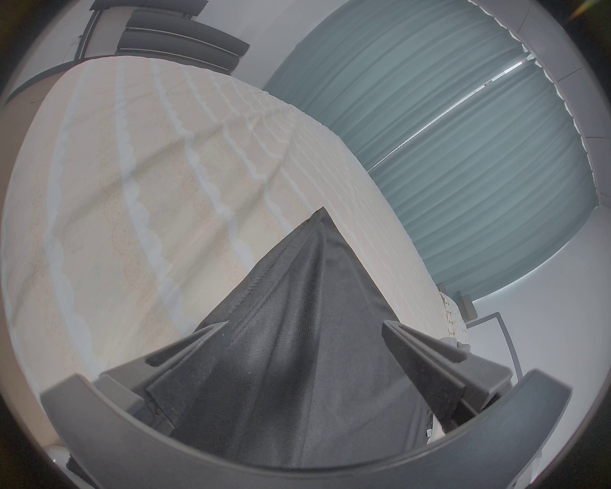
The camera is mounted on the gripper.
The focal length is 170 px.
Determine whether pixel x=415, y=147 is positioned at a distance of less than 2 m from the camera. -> yes
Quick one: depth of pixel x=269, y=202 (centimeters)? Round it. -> About 21 cm from the camera.
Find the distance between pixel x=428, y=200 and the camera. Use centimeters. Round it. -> It's roughly 117 cm from the lens.
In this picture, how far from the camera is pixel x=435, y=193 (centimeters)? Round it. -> About 112 cm.
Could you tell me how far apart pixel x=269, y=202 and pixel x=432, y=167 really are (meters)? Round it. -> Looks like 1.50 m.
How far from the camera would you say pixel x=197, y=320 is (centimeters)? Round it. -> The depth is 10 cm.
